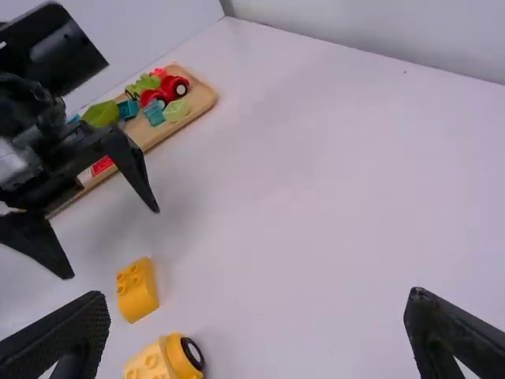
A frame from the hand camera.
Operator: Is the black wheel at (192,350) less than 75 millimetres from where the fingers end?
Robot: No
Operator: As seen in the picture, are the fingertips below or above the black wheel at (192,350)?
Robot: Above
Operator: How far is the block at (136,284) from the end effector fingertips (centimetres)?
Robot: 23.5
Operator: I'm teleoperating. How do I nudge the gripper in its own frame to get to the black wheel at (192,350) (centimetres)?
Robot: left by 5.0, down by 14.7, forward by 9.5
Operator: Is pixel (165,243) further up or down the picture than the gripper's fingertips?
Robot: Up
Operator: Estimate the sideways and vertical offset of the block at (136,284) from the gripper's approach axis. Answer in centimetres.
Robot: left by 11.4, down by 13.4
